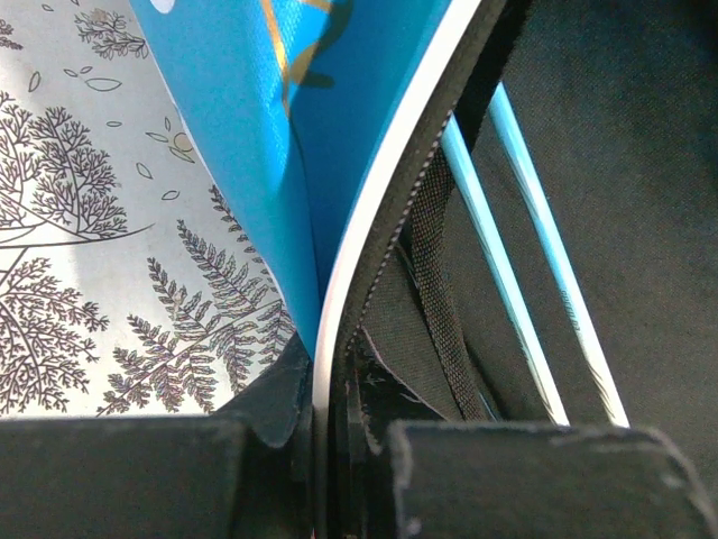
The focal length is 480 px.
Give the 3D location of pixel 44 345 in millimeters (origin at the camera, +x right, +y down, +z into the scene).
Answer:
(-98, 24, 145)

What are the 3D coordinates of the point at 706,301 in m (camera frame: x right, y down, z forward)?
(0.192, 0.018, 0.272)

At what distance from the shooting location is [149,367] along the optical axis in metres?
0.163

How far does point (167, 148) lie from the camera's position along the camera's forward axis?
6.89 inches

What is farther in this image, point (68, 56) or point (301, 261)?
point (68, 56)

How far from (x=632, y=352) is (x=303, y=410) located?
25.1cm

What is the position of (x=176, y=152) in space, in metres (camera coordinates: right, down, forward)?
(-0.068, -0.044, 0.177)

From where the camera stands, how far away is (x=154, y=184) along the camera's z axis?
171mm

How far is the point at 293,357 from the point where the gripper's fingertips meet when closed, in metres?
0.038

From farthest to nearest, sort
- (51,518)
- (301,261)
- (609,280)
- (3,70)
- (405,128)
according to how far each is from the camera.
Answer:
(609,280) > (3,70) > (301,261) > (405,128) > (51,518)

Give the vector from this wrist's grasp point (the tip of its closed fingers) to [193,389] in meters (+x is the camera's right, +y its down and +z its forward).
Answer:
(-0.052, 0.023, 0.023)

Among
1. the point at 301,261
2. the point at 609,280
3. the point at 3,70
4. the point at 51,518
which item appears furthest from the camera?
the point at 609,280

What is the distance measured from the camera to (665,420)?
28.2cm

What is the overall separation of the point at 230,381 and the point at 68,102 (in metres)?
0.112

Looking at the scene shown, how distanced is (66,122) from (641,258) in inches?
10.69

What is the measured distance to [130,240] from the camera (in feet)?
0.538

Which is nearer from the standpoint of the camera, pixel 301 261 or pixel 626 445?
pixel 626 445

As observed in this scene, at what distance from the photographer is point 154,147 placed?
0.172 metres

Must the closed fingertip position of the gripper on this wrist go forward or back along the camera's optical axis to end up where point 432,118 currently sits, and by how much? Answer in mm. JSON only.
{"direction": "back", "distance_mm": 73}

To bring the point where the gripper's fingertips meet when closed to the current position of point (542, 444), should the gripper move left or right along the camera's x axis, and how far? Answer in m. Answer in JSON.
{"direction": "right", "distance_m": 0.020}

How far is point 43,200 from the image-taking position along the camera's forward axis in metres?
0.149

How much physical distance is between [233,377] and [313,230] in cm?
10.1

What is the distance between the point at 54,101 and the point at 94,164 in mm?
23

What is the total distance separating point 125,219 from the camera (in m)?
0.164

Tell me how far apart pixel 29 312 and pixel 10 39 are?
87 millimetres

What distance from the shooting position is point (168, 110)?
0.177 meters

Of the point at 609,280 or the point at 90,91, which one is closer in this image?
the point at 90,91
